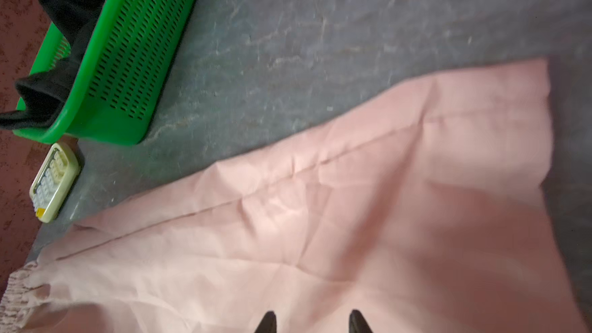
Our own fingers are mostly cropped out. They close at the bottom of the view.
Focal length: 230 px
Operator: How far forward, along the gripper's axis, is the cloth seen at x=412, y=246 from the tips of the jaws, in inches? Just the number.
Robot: 1.8
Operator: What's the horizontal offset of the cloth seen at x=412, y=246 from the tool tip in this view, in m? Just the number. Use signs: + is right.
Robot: +0.063
